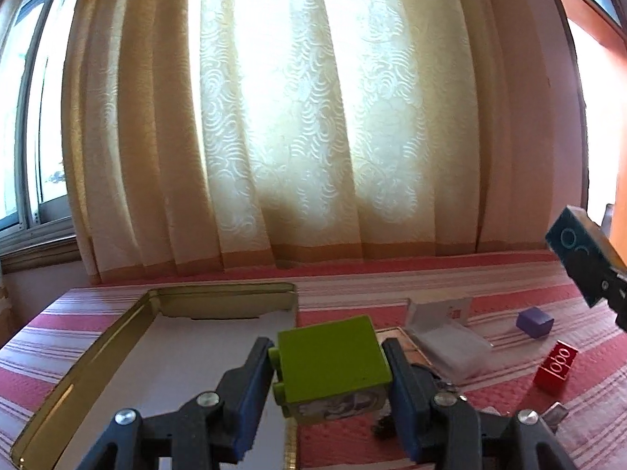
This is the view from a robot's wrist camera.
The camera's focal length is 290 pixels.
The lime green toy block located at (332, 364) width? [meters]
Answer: 0.039 m.
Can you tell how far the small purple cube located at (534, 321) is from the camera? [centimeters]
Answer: 27.2 cm.
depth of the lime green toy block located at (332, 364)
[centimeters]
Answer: 9.9 cm.
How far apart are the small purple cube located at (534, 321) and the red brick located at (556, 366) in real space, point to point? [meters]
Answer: 0.089 m.
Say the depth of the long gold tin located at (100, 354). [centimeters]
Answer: 20.6 cm.
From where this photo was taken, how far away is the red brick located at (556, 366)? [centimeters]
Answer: 19.5 cm.
